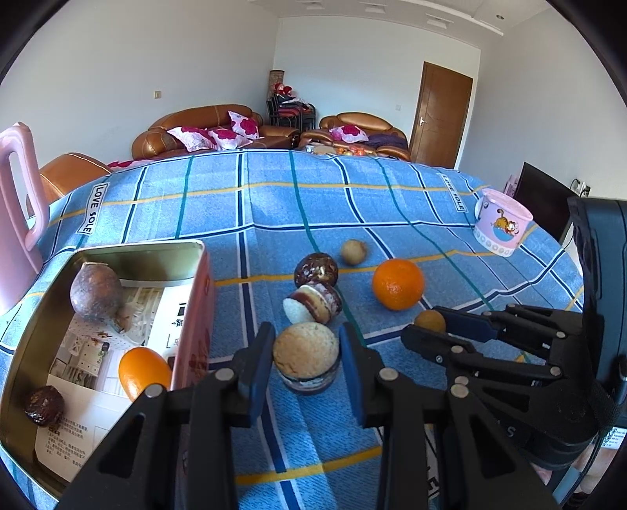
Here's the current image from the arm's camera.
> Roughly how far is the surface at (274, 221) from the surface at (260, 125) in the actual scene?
3.341 metres
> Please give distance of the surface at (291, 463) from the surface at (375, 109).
4.341 metres
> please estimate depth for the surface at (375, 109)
3.243 metres
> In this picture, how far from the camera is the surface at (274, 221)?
0.280 metres
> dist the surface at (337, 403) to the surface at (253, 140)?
2.892 metres
